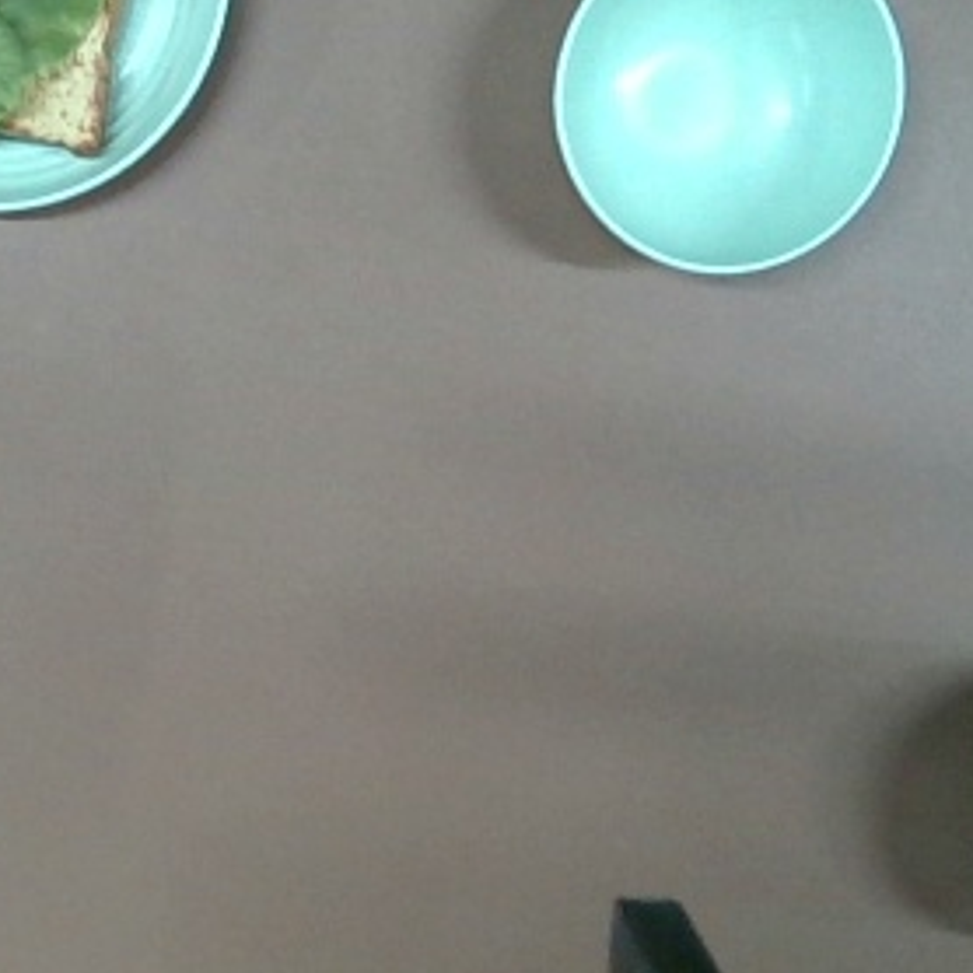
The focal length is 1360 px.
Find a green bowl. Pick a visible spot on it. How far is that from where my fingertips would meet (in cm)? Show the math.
Where the fingertips would meet: at (213, 972), depth ≈ 16.4 cm
Green bowl: at (726, 96), depth ≈ 55.9 cm
Ahead = object depth - fingertip depth = 55.9 - 16.4 = 39.5 cm
Right of the fingertips ≈ 18.7 cm
Down from the fingertips ≈ -21.2 cm
Total distance = sqrt(ahead^2 + right^2 + down^2) = sqrt(39.5^2 + 18.7^2 + (-21.2)^2) = 48.6 cm
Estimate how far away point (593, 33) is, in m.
0.527
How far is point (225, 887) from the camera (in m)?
0.626
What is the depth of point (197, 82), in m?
0.541
